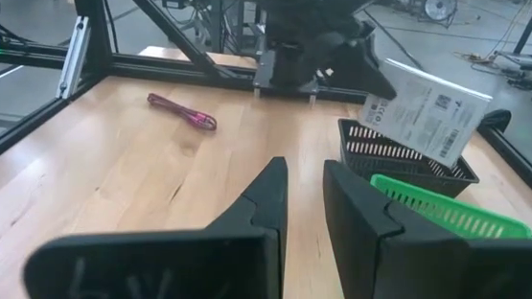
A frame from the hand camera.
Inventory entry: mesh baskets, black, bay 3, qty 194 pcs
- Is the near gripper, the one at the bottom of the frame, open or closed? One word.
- Open
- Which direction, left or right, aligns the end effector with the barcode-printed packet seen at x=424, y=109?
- Right
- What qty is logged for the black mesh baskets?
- 194 pcs
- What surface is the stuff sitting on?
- A light wooden tabletop
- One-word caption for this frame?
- Workbench
